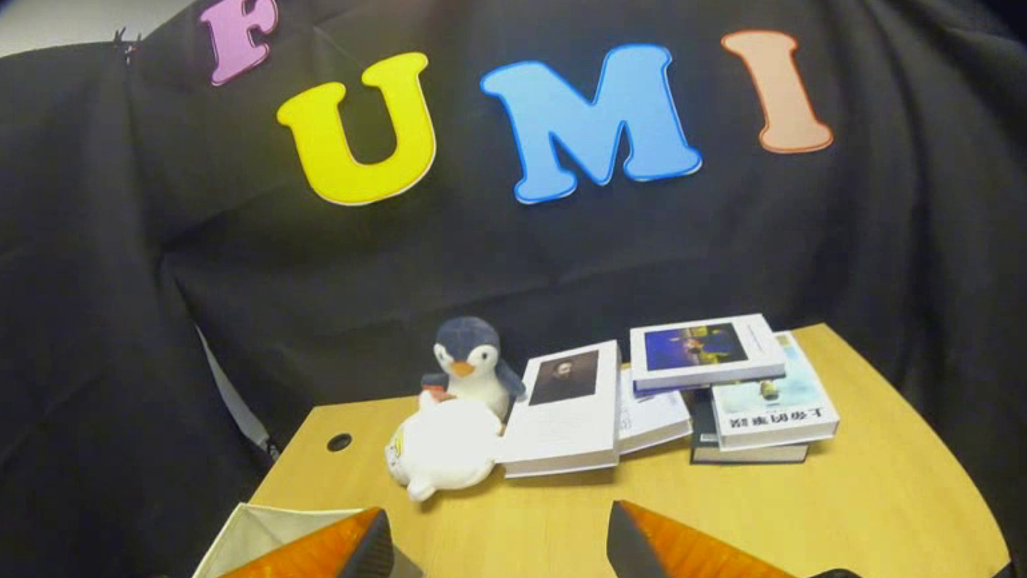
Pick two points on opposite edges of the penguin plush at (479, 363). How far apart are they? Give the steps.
True size ~ 15.7 cm
Edge pixels: (435, 344), (522, 383)
Apparent size = sqrt((522 - 435)**2 + (383 - 344)**2) = 95 px
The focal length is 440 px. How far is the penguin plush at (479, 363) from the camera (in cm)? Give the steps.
Distance = focal length * true size / apparent size = 440 * 15.7 / 95 = 72.7 cm
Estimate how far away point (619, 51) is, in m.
0.594
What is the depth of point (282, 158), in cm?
77.2
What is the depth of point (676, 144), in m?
0.675
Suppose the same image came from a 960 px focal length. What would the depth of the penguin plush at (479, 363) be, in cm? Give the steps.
Distance = focal length * true size / apparent size = 960 * 15.7 / 95 = 158.7 cm
